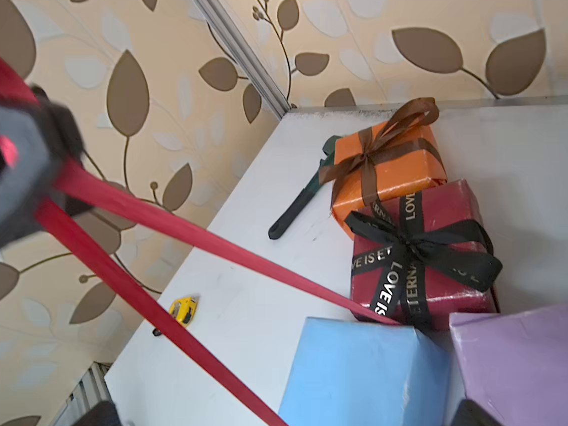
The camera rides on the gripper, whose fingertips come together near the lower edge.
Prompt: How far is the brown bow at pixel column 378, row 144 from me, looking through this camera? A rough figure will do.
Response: 46 centimeters

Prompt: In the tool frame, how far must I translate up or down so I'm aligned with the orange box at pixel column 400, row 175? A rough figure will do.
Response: down by 4 centimeters

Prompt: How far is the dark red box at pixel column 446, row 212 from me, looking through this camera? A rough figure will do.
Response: 36 centimeters

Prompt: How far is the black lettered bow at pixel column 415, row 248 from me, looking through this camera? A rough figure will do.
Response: 35 centimeters

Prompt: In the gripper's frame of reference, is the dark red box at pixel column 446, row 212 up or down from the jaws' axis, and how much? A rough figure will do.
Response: down by 6 centimeters

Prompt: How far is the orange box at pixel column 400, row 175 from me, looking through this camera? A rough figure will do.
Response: 42 centimeters

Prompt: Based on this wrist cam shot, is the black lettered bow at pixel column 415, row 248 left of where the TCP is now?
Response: no

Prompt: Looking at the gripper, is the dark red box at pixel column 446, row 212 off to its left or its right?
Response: right

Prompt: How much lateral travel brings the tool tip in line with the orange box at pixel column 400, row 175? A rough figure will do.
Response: right by 15 centimeters

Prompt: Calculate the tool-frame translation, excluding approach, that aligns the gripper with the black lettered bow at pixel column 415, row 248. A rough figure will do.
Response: right by 14 centimeters and down by 8 centimeters

